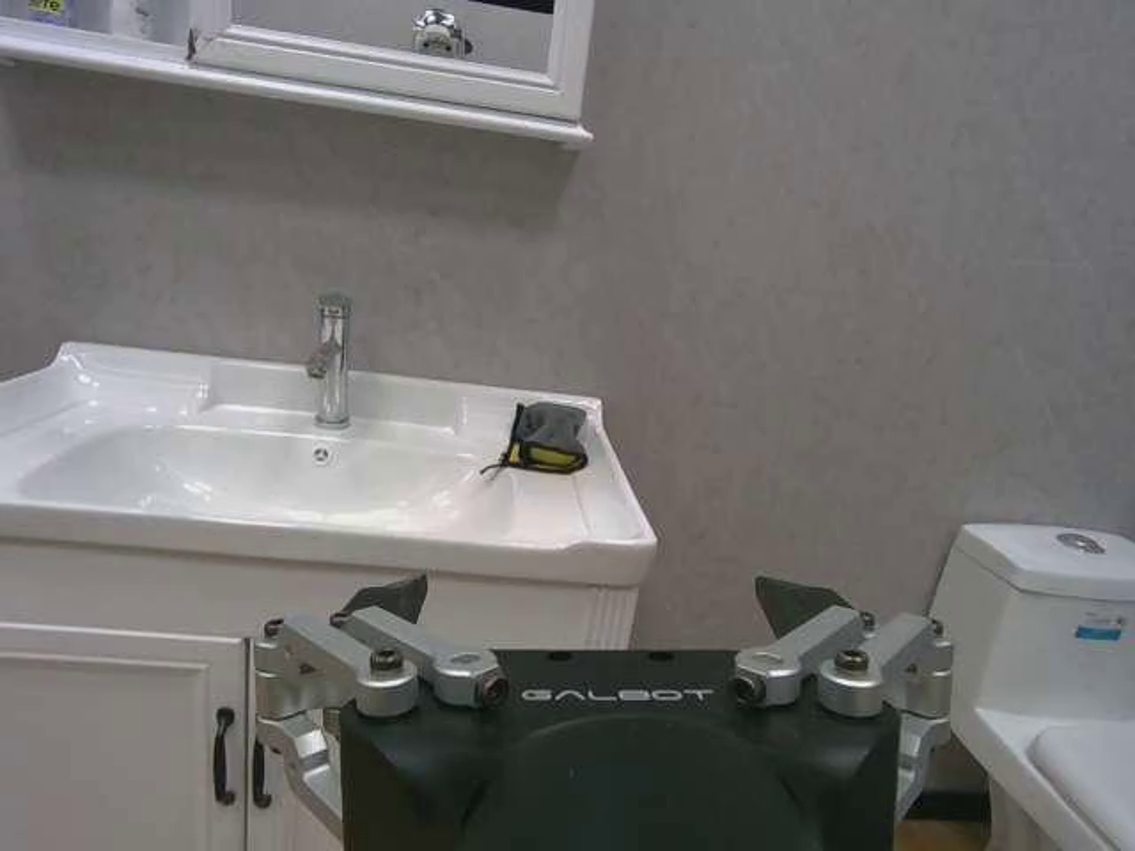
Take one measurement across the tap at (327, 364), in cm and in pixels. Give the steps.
True span ≈ 19.8 cm
Opposite edges: (327, 428), (329, 293)
Span in the image = √((329 - 327)² + (428 - 293)²) = 135 px
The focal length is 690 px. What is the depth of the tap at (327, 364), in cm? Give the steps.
Distance = focal length × true span / span in the image = 690 × 19.8 / 135 = 101.2 cm
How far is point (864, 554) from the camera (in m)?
1.256
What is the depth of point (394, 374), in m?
1.075
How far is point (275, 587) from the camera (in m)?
0.658
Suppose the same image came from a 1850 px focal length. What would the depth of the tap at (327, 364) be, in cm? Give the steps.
Distance = focal length × true span / span in the image = 1850 × 19.8 / 135 = 271.3 cm
